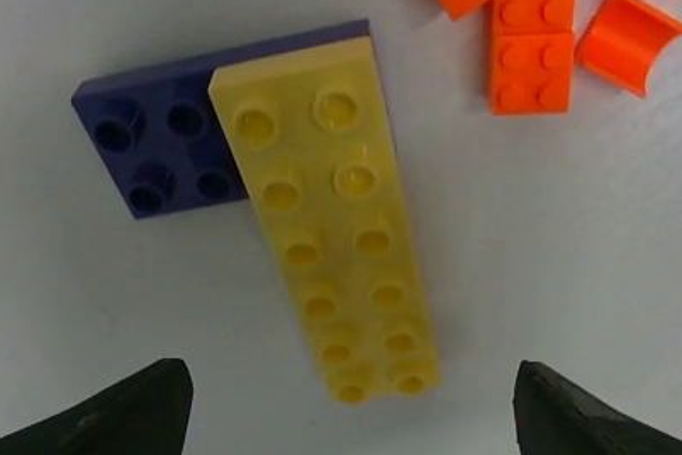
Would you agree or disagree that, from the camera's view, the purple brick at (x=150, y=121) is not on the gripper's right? agree
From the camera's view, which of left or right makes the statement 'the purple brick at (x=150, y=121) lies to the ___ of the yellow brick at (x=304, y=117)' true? left
